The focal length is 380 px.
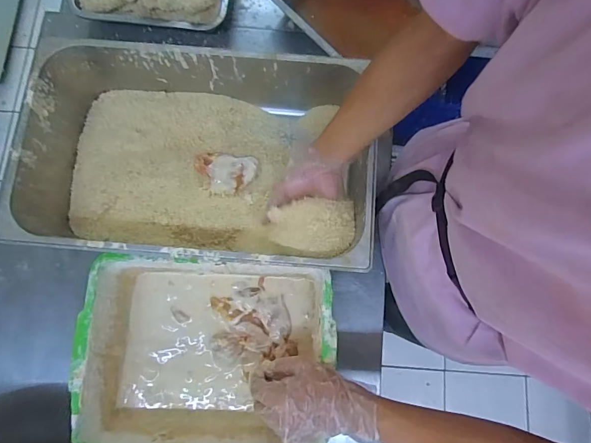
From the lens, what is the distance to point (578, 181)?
0.747ft

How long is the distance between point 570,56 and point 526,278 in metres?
0.16

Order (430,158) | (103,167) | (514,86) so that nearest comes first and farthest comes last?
(514,86)
(430,158)
(103,167)

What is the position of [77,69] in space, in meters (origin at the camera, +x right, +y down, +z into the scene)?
(-0.365, -0.254, 0.644)

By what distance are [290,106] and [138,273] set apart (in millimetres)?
392

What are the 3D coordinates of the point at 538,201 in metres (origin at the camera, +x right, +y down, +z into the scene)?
(0.169, -0.014, 0.264)

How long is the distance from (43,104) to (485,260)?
2.147ft

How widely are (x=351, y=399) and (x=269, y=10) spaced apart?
2.369 ft

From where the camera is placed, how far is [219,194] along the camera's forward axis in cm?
66.7

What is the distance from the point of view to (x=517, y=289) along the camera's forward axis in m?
0.30

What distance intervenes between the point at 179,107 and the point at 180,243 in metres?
0.25

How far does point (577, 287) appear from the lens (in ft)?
0.81

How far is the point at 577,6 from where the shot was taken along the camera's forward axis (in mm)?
205

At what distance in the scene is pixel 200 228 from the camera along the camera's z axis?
654 millimetres

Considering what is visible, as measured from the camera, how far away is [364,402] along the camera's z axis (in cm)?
46.1

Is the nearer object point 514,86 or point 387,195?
point 514,86

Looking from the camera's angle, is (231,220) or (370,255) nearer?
(370,255)

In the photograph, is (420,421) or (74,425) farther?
(74,425)

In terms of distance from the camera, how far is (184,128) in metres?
0.69

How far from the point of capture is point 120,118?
0.69m

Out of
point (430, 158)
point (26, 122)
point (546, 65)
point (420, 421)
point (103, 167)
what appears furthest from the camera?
point (103, 167)

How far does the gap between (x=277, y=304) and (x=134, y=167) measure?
347mm

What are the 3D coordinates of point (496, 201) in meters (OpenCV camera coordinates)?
(0.164, -0.016, 0.311)
